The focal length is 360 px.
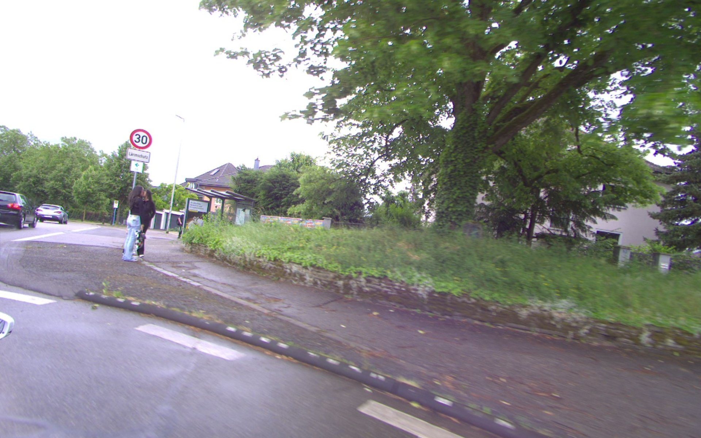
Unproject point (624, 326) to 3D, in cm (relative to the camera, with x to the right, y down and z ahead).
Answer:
(426, 148, 563)

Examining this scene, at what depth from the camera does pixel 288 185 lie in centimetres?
1926

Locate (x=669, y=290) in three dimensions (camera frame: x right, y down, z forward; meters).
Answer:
(5.82, 1.09, 6.62)

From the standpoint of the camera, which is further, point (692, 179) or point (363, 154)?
point (692, 179)

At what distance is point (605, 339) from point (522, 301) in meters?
1.33

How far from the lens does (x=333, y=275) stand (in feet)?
23.2

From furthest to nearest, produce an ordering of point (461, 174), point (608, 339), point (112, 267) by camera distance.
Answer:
point (461, 174) → point (112, 267) → point (608, 339)

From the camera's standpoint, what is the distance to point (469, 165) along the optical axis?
969 centimetres

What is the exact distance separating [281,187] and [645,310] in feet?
54.3

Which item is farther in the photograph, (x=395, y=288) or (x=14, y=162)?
(x=14, y=162)

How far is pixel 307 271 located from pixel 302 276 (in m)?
0.16

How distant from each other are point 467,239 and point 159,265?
7441 mm

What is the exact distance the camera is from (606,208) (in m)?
15.3

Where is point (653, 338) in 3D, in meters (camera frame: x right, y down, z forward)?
(4.60, 1.61, 5.50)

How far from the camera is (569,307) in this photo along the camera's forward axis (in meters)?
5.85

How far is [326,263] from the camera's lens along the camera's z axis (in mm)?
7306

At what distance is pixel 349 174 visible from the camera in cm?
1263

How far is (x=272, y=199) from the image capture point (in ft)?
66.5

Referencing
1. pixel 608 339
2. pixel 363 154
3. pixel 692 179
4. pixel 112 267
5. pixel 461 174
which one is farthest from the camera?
pixel 692 179

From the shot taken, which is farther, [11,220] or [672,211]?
[672,211]

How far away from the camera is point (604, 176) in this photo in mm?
14099

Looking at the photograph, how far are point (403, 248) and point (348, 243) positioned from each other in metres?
1.35

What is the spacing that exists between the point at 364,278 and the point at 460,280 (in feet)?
5.79
